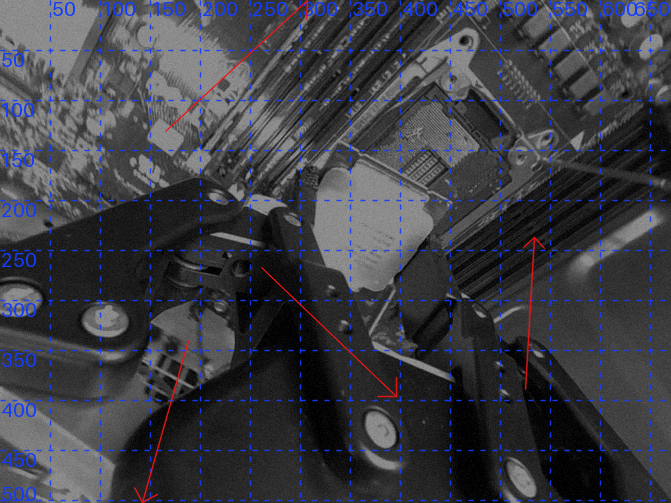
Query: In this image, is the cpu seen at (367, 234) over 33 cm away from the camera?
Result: no
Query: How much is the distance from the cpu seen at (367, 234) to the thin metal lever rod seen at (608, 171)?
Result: approx. 9.1 cm
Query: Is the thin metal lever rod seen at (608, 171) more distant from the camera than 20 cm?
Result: no
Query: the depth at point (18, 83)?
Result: approx. 17.5 cm
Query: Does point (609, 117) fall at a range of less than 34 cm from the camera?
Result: yes
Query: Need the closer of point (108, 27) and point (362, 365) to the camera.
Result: point (362, 365)
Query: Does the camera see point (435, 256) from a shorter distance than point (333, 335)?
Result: no
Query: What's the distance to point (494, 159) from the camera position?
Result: approx. 18.1 cm
